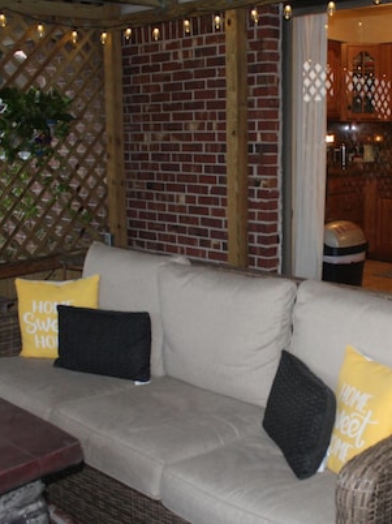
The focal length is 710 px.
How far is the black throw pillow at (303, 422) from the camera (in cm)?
217.0
